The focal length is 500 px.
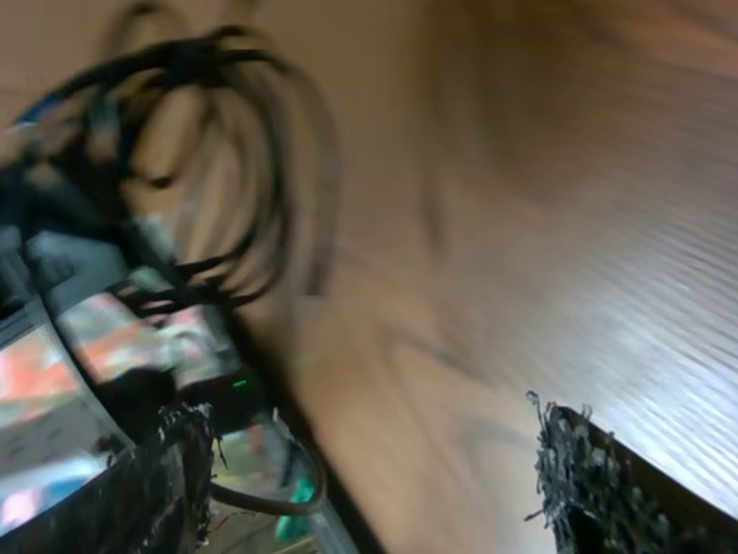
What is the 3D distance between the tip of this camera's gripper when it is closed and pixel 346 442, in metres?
0.355

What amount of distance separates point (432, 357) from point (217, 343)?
335 millimetres

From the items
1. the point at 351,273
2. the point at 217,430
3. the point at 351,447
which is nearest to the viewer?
the point at 351,273

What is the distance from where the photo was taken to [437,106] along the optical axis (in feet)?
0.989

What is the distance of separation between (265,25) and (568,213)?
0.378m

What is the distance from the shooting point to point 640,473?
0.249 feet

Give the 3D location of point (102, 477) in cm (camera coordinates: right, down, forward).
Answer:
(-4.3, 3.3, 8.0)

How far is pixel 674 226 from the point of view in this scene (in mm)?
199

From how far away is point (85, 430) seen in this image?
1.463ft

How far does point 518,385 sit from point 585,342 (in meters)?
0.050

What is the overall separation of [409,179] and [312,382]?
23.4cm

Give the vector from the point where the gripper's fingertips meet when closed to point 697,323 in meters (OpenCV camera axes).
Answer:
(0.130, -0.016, 0.100)

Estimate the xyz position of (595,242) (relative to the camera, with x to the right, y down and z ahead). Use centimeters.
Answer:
(10.3, -1.6, 22.7)

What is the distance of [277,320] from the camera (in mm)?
528

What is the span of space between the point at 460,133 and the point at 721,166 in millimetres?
137

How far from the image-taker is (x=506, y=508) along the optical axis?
0.288 m

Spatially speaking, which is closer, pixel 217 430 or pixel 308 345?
pixel 308 345

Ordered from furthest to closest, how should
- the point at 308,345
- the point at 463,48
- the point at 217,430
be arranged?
the point at 217,430 > the point at 308,345 > the point at 463,48

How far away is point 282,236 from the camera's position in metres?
0.500

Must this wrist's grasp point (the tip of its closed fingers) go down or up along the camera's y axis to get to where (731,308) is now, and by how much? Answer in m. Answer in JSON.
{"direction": "up", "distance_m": 0.023}

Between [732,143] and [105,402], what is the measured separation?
51.2 cm

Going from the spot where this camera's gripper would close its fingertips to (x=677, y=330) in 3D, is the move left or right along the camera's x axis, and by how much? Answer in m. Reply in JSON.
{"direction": "right", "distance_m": 0.126}

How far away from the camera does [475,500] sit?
0.309m

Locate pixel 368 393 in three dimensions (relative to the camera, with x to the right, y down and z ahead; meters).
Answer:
(-0.001, 0.092, 0.397)

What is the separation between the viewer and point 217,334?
1.935 ft

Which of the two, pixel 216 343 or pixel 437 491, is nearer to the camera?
pixel 437 491

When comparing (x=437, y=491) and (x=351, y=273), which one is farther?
(x=351, y=273)
